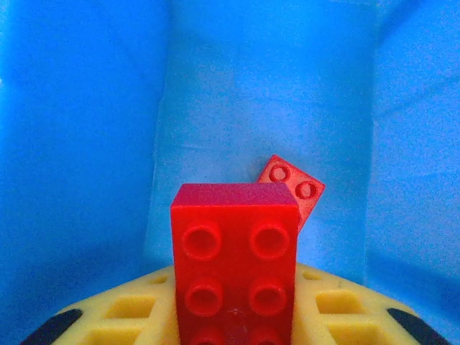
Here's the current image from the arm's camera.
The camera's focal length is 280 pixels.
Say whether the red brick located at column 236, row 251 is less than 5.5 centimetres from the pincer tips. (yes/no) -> Yes
